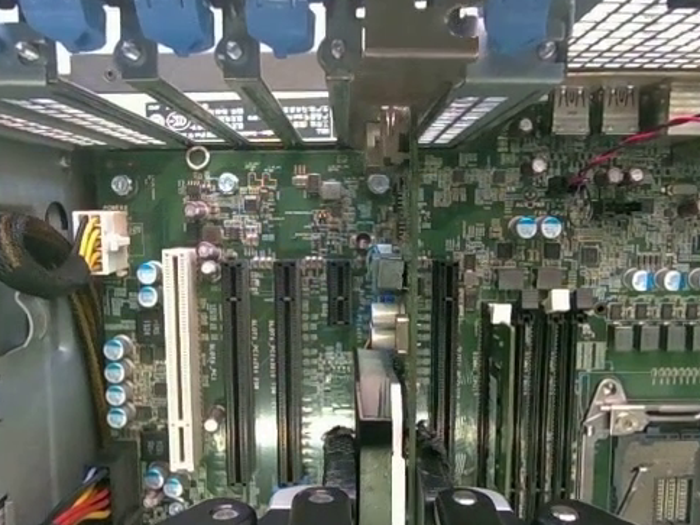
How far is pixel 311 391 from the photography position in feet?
0.746

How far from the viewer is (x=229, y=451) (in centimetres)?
22.7

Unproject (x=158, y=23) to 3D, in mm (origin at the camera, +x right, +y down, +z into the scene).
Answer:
(-34, -42, 100)

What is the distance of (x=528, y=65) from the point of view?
0.368 feet

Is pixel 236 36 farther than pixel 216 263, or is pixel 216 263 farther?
pixel 216 263

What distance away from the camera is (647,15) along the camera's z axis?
13.4 cm

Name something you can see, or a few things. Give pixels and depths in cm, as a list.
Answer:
- motherboard (258, 197): 22.2 cm

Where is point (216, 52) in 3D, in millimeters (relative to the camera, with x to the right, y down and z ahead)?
(-26, -41, 111)

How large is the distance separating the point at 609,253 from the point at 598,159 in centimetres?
5.1

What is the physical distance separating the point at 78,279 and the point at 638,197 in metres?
0.206

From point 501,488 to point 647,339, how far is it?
8.3cm

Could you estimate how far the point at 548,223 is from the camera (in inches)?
8.50

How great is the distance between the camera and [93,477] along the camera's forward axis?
204 mm

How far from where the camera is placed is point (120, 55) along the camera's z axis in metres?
0.111

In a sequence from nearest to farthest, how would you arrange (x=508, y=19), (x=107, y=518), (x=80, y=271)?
1. (x=508, y=19)
2. (x=80, y=271)
3. (x=107, y=518)

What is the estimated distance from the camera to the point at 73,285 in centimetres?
17.8

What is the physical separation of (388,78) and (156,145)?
0.119 m

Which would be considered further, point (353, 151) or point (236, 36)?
point (353, 151)
